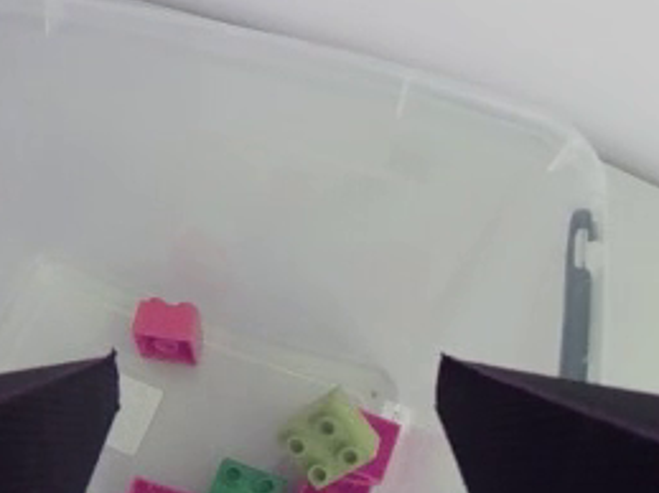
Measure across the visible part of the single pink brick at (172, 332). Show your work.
Actual size ≈ 3.6 cm
Edge pixels: (130, 325), (201, 337)
Apparent size = √((201 − 130)² + (337 − 325)²) = 72 px
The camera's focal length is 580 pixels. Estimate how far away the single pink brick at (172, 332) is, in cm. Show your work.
Depth = focal length × actual size ÷ apparent size = 580 × 3.6 ÷ 72 = 29.0 cm
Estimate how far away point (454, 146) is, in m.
0.194
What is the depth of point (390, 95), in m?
0.190
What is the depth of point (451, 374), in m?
0.110
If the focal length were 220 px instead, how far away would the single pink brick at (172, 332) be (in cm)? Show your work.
Depth = focal length × actual size ÷ apparent size = 220 × 3.6 ÷ 72 = 11.0 cm
